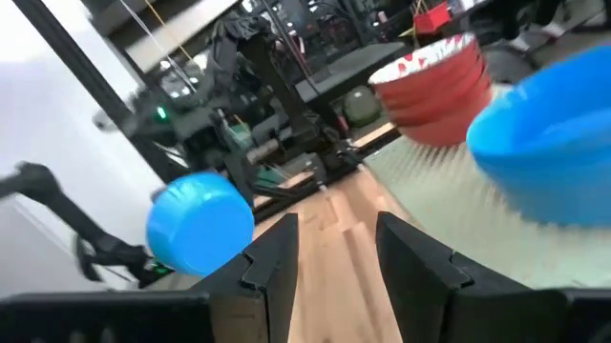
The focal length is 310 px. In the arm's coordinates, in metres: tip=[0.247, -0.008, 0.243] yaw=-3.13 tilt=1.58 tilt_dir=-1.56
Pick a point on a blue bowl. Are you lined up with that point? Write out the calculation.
Blue bowl: pixel (527, 149)
Where the gripper would land if lowered vertically: below the picture
Gap right in the picture ~ 0.100 m
Gap up in the picture ~ 0.075 m
Picture right, in the arm's axes = (cos(yaw), sin(yaw)) = (cos(-3.13), sin(-3.13)) = (-1.000, -0.012)
Picture up, in the arm's axes = (-sin(yaw), cos(yaw)) = (0.012, -1.000)
Move = gap right * picture right + gap up * picture up = 0.100 * (-1.000, -0.012) + 0.075 * (0.012, -1.000) = (-0.099, -0.076) m
Target = tip + move = (0.247, -0.008) + (-0.099, -0.076) = (0.148, -0.084) m
Distance to move = sqrt((-0.099)**2 + (-0.076)**2) = 0.125 m
Lined up (within 0.02 m)? 0.125 >= 0.02, so no
